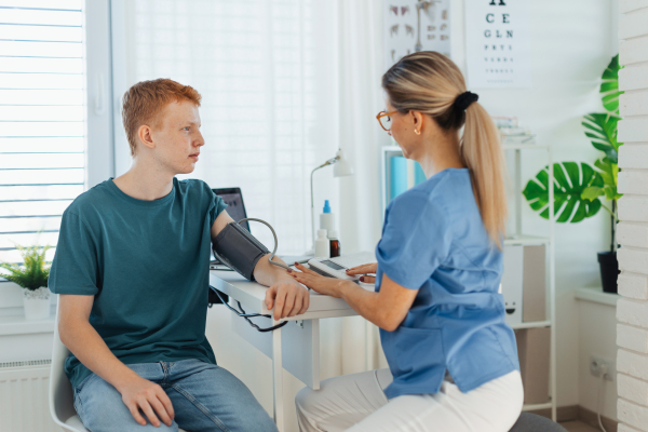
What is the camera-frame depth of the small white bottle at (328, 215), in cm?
209.2
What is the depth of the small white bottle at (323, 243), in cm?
194.1
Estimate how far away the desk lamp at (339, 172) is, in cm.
216.2
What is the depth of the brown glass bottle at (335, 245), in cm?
198.2
